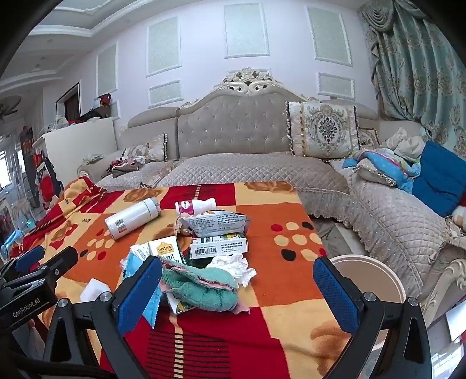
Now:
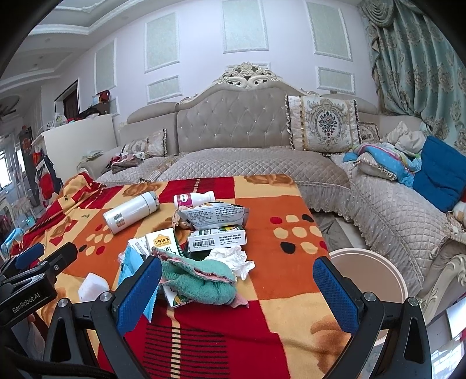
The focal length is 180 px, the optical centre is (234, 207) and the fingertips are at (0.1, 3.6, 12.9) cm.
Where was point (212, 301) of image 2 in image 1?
[215, 308]
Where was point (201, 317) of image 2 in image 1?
[204, 323]
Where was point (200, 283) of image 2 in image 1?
[203, 291]
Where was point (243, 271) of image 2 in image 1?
[245, 278]
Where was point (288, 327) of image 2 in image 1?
[289, 332]
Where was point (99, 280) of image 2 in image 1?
[101, 286]
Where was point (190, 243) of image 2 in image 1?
[193, 250]
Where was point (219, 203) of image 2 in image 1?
[221, 211]
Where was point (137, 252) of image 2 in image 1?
[139, 259]
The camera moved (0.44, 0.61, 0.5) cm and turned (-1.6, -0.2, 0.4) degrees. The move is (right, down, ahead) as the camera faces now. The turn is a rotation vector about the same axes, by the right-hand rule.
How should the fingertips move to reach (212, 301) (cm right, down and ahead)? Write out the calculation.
In image 1: (215, 308)
Lens distortion: too large to triangulate
Estimated depth ≈ 20.0 cm
Right of the camera ≈ -2.7 cm
Down from the camera ≈ 11.6 cm
Offset = (right, down, depth) - fingertips = (-2.7, 11.6, 20.0) - (0.1, 3.6, 12.9) = (-2.8, 8.0, 7.1) cm
Between the fingers? no
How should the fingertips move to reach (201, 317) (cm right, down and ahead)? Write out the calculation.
In image 1: (204, 323)
Lens distortion: too large to triangulate
Estimated depth ≈ 21.6 cm
Right of the camera ≈ -4.6 cm
Down from the camera ≈ 15.5 cm
Offset = (right, down, depth) - fingertips = (-4.6, 15.5, 21.6) - (0.1, 3.6, 12.9) = (-4.7, 11.9, 8.7) cm
Between the fingers? no
